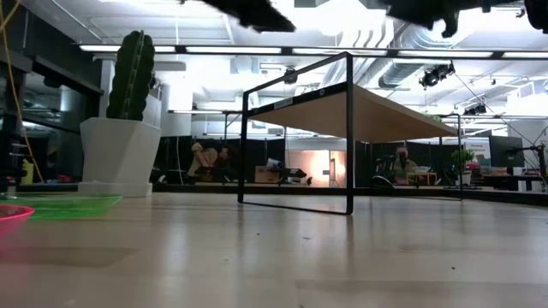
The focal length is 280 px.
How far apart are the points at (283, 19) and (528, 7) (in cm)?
34.7
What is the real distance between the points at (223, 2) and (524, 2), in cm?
42.2
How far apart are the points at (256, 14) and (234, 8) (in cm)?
7.3
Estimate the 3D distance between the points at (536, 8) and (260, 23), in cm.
38.5
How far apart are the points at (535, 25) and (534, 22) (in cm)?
0.5
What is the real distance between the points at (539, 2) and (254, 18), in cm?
39.4
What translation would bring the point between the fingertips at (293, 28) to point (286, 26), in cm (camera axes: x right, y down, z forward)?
-1.2, -0.1, -0.7
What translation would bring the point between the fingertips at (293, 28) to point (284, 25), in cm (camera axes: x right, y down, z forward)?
-1.5, -0.3, -0.7
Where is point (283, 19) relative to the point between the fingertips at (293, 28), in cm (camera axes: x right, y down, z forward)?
-1.7, -1.1, -1.1
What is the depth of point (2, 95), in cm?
41.3
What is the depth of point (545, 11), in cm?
36.0
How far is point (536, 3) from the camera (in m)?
0.368
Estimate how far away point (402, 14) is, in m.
0.460
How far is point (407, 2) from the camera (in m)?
0.403
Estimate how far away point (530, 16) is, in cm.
38.4
